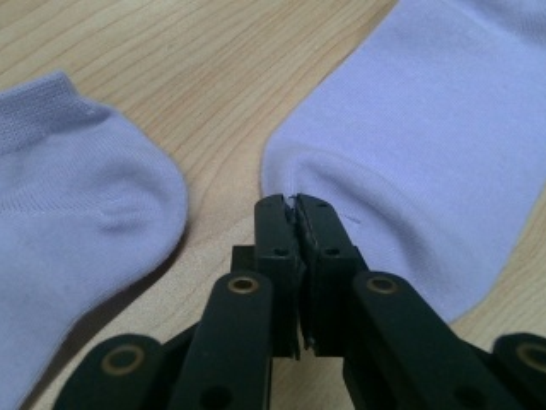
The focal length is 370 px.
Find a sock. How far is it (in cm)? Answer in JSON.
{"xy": [38, 200], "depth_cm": 10.8}
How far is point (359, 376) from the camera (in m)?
0.070
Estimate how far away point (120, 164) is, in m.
0.115
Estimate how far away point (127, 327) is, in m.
0.102
